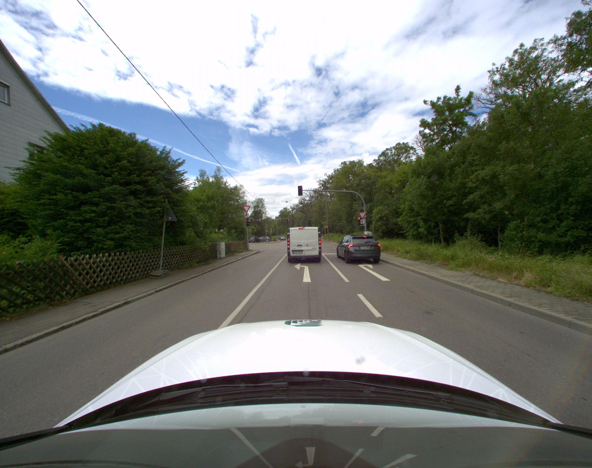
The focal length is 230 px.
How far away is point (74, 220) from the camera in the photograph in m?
6.95

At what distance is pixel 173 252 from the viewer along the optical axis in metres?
10.3

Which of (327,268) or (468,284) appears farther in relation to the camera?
(327,268)

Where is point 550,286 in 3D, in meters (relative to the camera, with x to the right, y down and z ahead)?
(5.72, 1.18, 4.96)

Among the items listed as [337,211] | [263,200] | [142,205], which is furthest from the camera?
[263,200]

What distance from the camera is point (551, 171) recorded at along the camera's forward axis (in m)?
8.93

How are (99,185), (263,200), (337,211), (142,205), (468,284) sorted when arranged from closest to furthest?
(468,284) → (99,185) → (142,205) → (337,211) → (263,200)

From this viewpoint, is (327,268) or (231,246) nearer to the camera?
(327,268)

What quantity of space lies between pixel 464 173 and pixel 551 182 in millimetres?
5796

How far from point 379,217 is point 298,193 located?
997 cm

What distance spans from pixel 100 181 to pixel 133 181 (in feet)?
2.76

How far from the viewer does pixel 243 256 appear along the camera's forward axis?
668 inches

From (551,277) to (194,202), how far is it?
13.5m

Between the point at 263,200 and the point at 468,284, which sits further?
the point at 263,200

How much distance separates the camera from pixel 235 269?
1077 cm

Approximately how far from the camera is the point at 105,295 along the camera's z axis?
605cm

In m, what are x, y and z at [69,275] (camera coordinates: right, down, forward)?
(-5.62, 1.02, 5.72)

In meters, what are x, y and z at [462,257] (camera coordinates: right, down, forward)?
(6.19, 0.85, 8.27)

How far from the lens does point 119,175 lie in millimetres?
7554

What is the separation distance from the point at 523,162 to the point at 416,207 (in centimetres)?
737

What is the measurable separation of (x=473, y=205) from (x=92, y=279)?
1952cm

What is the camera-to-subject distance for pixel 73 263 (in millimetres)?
5853

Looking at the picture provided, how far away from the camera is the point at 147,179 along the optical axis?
8.10 metres
